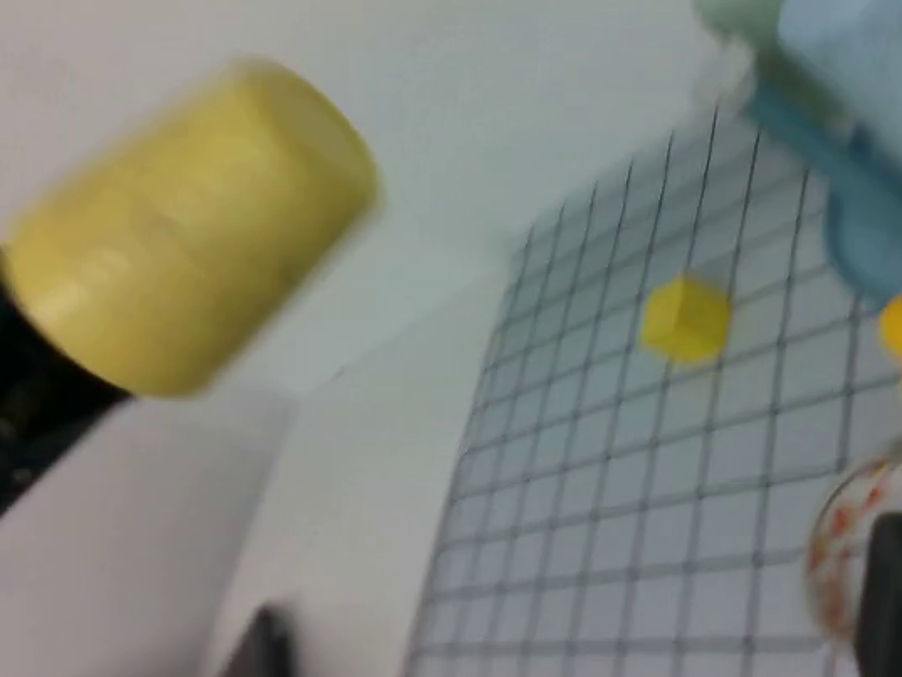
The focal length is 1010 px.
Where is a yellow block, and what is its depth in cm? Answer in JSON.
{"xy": [689, 311], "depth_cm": 54.5}
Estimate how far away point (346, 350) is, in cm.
110.0
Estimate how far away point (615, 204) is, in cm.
72.6
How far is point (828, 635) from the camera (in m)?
0.394
